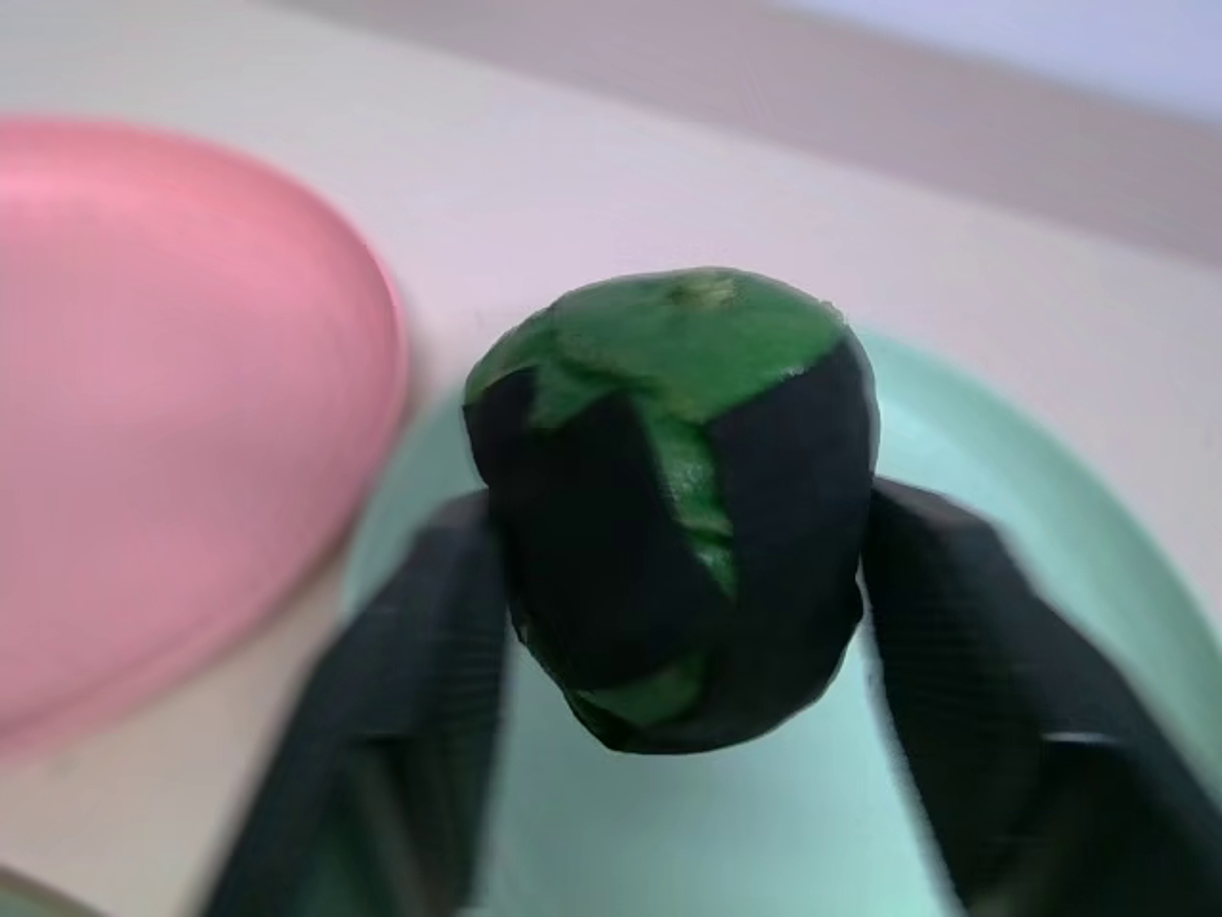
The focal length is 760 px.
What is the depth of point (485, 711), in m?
0.075
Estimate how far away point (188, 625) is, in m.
0.152
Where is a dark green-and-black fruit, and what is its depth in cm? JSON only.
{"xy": [673, 428], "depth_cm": 7.3}
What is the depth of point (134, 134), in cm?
23.6
